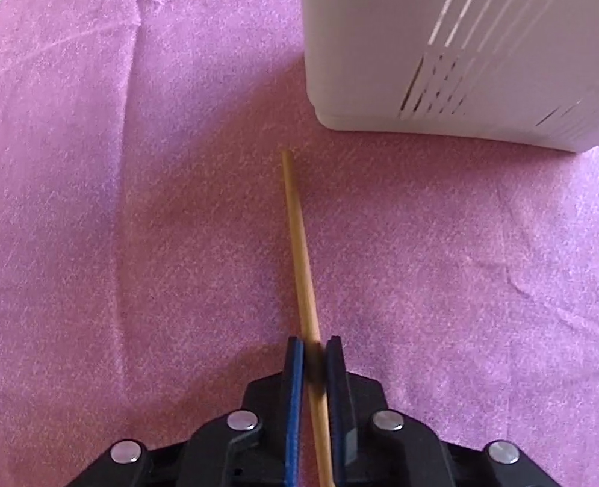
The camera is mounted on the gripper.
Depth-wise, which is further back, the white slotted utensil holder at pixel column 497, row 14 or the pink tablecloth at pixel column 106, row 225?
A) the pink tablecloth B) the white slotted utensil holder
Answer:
A) the pink tablecloth
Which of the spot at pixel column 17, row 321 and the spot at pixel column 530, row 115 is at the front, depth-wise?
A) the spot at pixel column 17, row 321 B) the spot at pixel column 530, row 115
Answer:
B) the spot at pixel column 530, row 115
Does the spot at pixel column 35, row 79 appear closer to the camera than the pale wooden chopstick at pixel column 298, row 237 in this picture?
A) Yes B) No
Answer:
B) No
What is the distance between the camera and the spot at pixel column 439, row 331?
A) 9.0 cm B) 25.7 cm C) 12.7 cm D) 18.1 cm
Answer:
C) 12.7 cm
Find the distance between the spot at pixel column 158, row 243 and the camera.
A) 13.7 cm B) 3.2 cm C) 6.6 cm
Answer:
A) 13.7 cm
